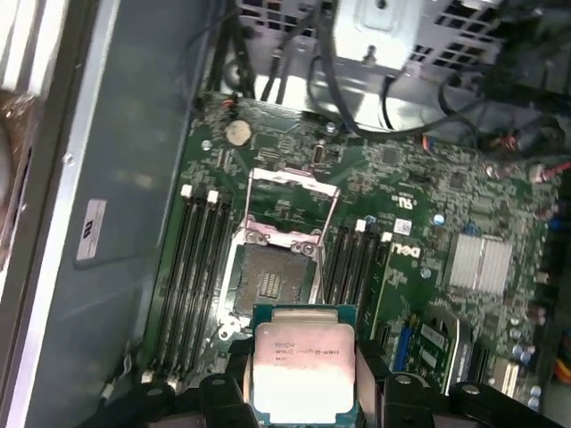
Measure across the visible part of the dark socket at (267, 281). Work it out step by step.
Real size ≈ 5.1 cm
Endpoints: (240, 278), (302, 287)
Size in pixels = √((302 − 240)² + (287 − 278)²) = 63 px
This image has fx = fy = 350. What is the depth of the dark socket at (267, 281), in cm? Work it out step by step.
Depth = focal length × real size ÷ size in pixels = 350 × 5.1 ÷ 63 = 28.3 cm
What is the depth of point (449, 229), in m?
0.290
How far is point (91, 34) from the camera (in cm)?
13.9
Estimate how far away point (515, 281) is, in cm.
28.9
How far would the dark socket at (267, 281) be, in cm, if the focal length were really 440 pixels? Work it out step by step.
Depth = focal length × real size ÷ size in pixels = 440 × 5.1 ÷ 63 = 35.6 cm
